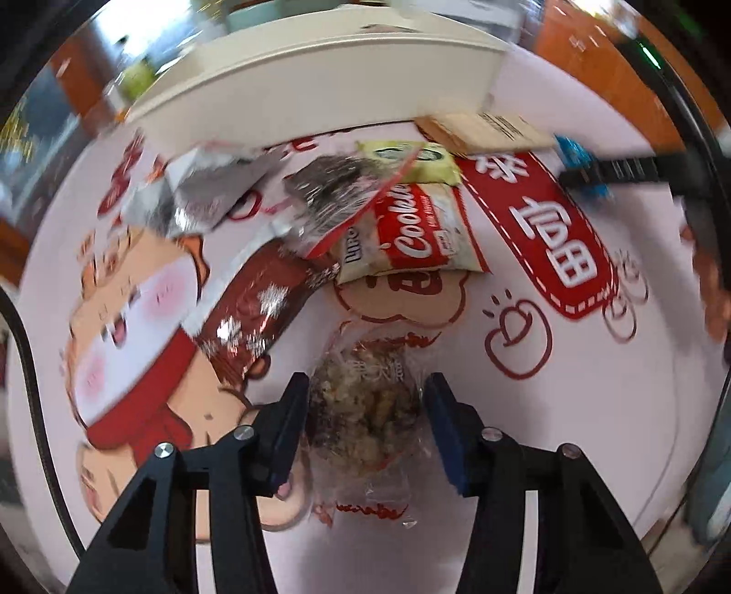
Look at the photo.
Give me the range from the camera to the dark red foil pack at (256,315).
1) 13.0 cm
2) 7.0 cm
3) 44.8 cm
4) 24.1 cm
1
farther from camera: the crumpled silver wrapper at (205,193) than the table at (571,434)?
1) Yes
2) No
1
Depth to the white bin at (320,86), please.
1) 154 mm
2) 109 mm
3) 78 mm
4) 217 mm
1
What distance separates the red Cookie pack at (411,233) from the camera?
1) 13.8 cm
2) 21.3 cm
1
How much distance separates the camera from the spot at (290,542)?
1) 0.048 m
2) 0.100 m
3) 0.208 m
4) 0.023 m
2
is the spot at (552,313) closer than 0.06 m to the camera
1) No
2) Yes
1
